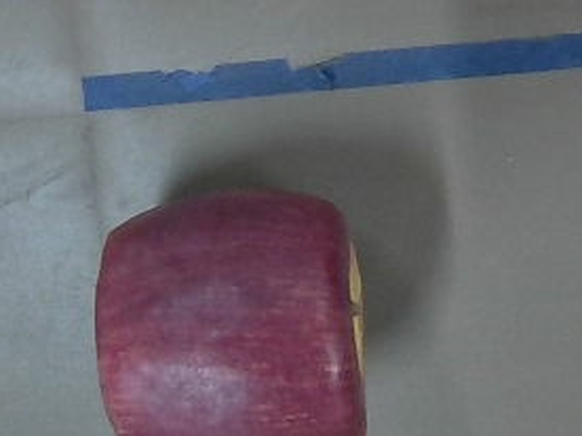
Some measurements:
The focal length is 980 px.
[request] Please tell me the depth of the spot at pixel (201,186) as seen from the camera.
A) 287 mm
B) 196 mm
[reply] A) 287 mm
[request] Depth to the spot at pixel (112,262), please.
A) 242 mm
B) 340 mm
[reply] A) 242 mm
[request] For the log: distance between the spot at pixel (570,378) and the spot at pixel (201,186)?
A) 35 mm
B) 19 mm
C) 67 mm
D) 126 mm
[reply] D) 126 mm
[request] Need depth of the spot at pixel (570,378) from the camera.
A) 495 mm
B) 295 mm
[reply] B) 295 mm
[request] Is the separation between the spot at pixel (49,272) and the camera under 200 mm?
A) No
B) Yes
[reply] A) No
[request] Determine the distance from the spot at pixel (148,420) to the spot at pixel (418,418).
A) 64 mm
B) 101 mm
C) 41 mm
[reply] B) 101 mm
